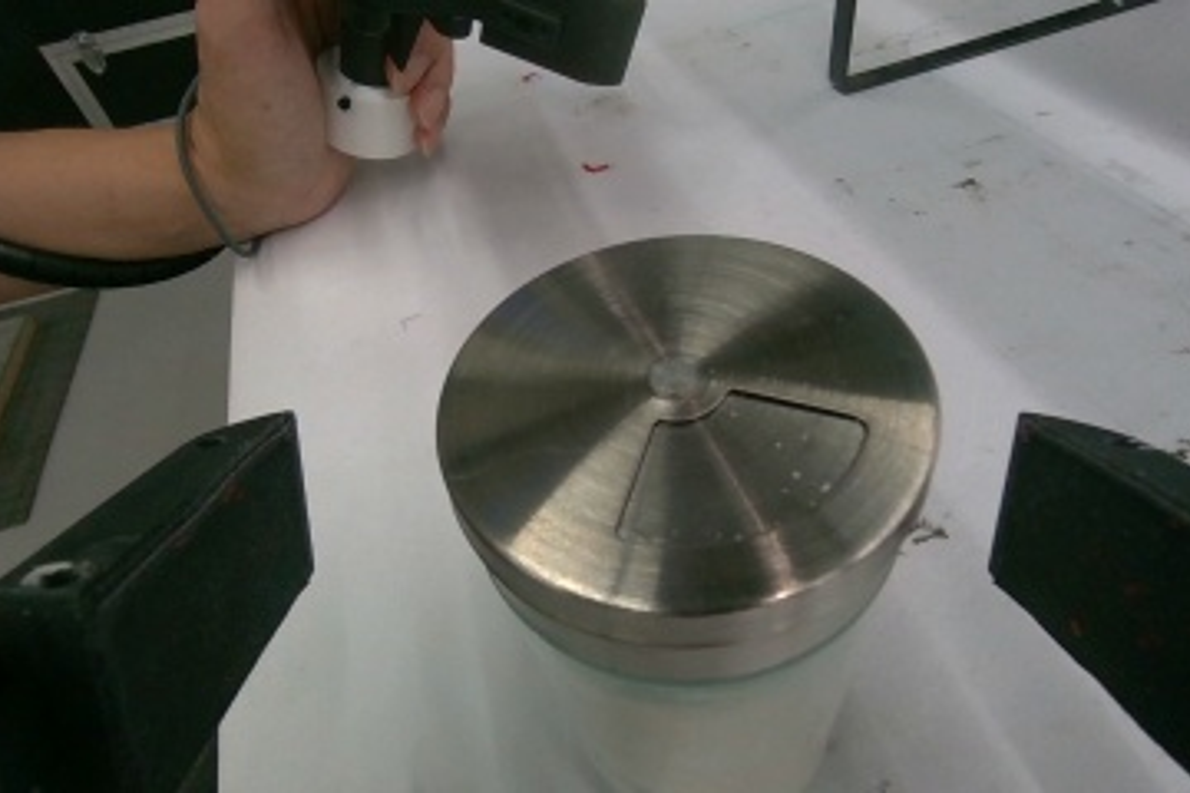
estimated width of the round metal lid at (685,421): 0.045 m.
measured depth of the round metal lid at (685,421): 0.068 m.
